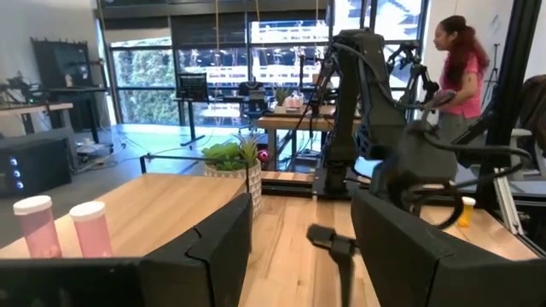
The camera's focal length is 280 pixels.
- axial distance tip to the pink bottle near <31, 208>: 119 mm
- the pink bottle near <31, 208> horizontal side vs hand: Left
